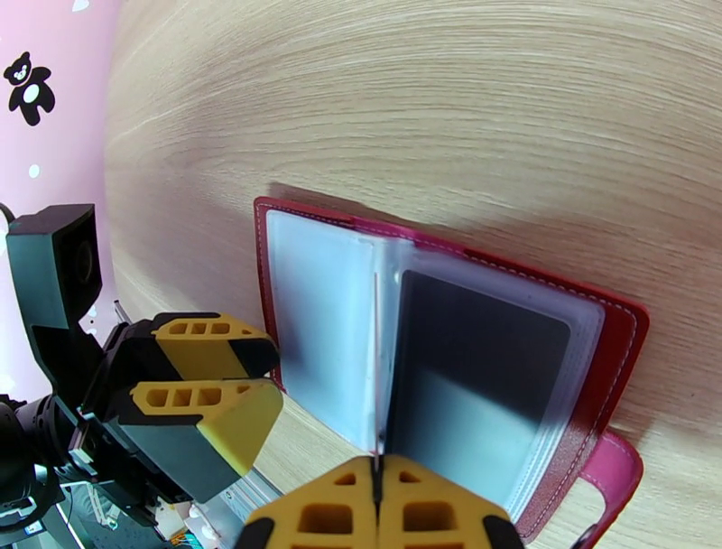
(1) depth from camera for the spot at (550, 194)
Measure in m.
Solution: Measured from the camera, the spot at (550, 194) is 0.090 meters away.
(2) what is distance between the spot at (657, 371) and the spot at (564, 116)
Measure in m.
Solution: In the real scene, the spot at (657, 371) and the spot at (564, 116) are separated by 0.073 meters, point to point.
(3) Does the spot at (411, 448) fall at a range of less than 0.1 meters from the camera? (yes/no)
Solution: no
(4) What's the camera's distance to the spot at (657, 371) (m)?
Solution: Seen from the camera, the spot at (657, 371) lies at a depth of 0.079 meters.
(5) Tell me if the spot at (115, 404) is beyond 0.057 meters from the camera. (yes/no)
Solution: yes
